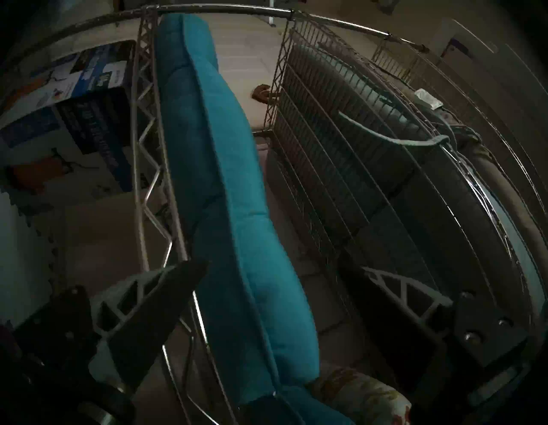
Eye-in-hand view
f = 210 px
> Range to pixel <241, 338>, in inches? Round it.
5 inches
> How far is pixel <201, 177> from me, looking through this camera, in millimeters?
160 millimeters
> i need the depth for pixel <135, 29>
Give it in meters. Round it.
1.25 meters
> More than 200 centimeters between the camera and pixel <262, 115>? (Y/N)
N
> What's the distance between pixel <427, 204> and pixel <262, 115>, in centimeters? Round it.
87 centimeters
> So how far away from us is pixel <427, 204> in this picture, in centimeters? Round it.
31 centimeters
